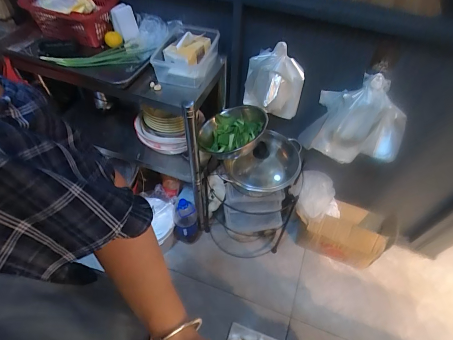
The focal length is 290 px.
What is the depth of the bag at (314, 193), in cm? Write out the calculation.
Edge pixels: (305, 170), (305, 222)
Actual size ≈ 21.1 cm
Apparent size = 222 - 170 = 52 px
Distance = focal length * actual size / apparent size = 290 * 21.1 / 52 = 117.7 cm
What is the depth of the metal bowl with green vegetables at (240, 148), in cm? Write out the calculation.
Edge pixels: (199, 147), (267, 117)
Actual size ≈ 25.9 cm
Apparent size = sqrt((267 - 199)^2 + (147 - 117)^2) = 74 px
Distance = focal length * actual size / apparent size = 290 * 25.9 / 74 = 101.5 cm
